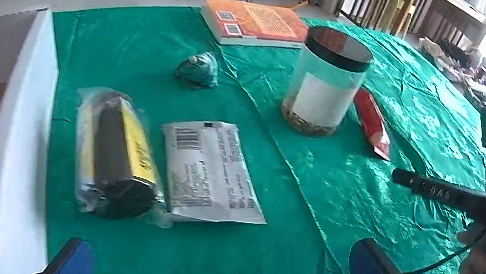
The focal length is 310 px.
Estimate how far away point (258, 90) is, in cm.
41.6
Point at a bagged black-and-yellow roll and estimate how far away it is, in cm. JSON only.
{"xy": [117, 154], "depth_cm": 22.6}
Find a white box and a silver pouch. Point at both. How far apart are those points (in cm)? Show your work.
White box: pixel (14, 159), depth ≈ 17.1 cm
Silver pouch: pixel (208, 171), depth ≈ 27.9 cm
Offset across the image ≈ 12.9 cm
Depth offset = 27.9 − 17.1 = 10.8 cm
Distance = √(offset across the image² + depth offset²) = √(12.9² + 10.8²) = 16.8 cm
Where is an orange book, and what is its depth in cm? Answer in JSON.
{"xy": [253, 21], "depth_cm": 53.1}
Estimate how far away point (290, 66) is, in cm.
48.5
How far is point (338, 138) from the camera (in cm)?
37.8
